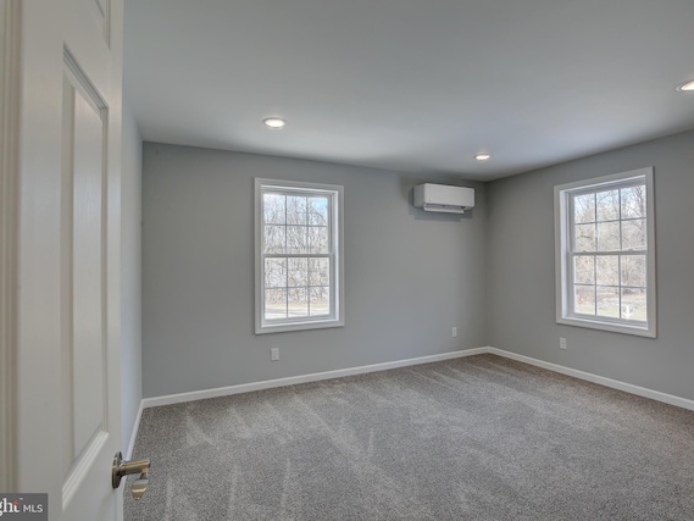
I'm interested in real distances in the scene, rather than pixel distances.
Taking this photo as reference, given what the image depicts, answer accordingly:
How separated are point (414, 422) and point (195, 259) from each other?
252 centimetres

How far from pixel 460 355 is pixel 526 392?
1.41 m

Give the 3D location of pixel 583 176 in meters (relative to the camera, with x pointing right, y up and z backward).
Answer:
(2.64, 0.94, -4.07)

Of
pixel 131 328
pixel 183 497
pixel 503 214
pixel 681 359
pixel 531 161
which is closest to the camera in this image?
pixel 183 497

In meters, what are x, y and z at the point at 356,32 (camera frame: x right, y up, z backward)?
(0.05, 1.15, -1.86)

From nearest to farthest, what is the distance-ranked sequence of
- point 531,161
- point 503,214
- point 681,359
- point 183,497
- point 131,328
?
point 183,497, point 131,328, point 681,359, point 531,161, point 503,214

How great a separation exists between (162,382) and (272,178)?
2.28m

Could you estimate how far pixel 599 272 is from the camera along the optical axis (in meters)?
4.05

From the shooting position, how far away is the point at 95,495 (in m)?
0.70

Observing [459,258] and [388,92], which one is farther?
[459,258]

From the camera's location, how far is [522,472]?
2.32 m

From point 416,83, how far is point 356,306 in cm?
269

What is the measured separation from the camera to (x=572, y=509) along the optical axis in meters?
1.97

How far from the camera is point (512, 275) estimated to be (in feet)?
16.2

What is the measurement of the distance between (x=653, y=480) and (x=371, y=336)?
2816 millimetres

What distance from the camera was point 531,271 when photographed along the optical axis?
469cm

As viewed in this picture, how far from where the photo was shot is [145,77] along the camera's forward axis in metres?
2.31

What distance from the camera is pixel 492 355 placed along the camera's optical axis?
513 centimetres

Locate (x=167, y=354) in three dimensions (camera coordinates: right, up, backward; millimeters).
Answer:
(-1693, -887, -3521)

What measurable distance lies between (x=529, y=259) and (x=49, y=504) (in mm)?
5036

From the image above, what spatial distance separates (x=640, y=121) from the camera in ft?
9.88

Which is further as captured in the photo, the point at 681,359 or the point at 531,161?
the point at 531,161
